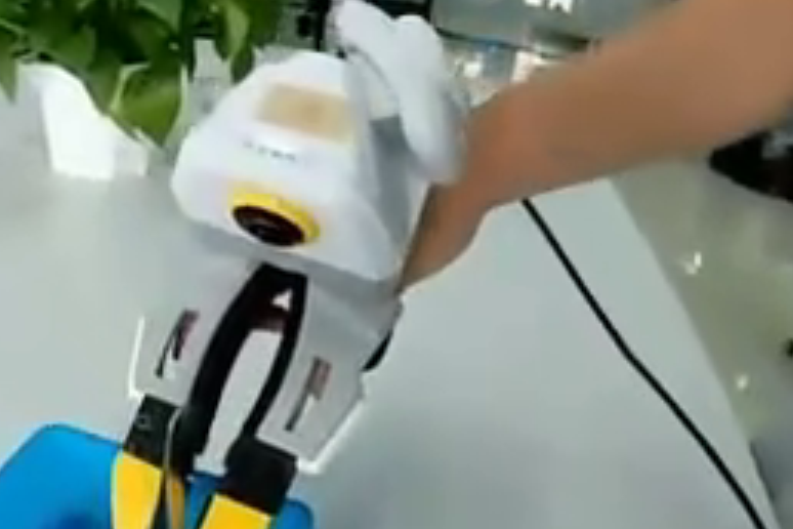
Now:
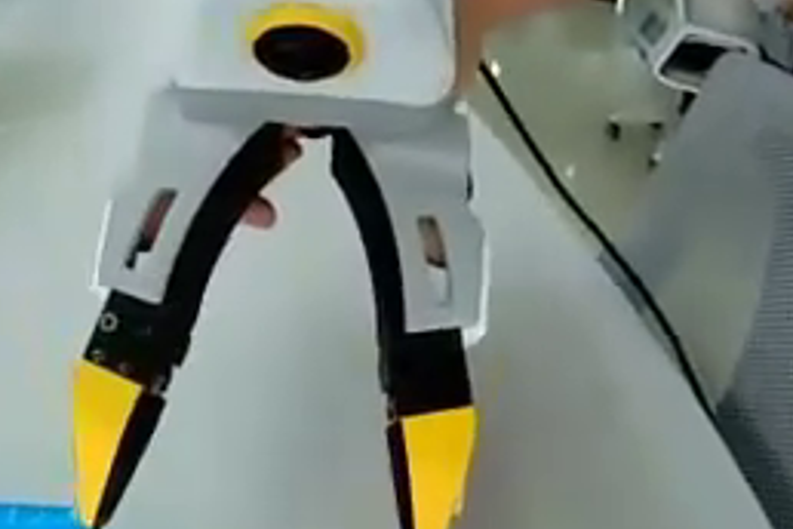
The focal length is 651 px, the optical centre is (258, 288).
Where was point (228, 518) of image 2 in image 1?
out of view
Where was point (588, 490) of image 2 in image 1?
out of view
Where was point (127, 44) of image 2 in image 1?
hidden
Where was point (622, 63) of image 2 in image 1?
out of view
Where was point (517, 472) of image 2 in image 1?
out of view
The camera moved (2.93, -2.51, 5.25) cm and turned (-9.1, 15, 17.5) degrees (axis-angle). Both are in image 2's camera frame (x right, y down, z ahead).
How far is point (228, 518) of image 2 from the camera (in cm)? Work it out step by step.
Same point in image 1: out of view, so can't triangulate
Depth by eye ~ 24.6 cm
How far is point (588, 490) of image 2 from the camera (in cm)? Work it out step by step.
Same point in image 1: out of view, so can't triangulate
Depth by eye ~ 24.1 cm
